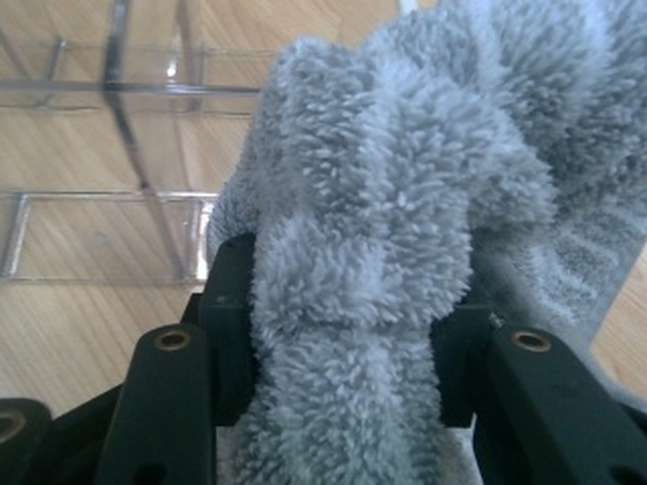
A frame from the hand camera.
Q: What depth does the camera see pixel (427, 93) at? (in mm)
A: Looks like 72 mm.
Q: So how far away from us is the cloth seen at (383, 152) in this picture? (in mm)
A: About 69 mm.
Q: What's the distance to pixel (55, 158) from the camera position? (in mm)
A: Pixel (55, 158) sits about 207 mm away.
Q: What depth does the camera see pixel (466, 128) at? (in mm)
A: Depth: 72 mm.
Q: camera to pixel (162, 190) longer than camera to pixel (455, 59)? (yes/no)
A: yes
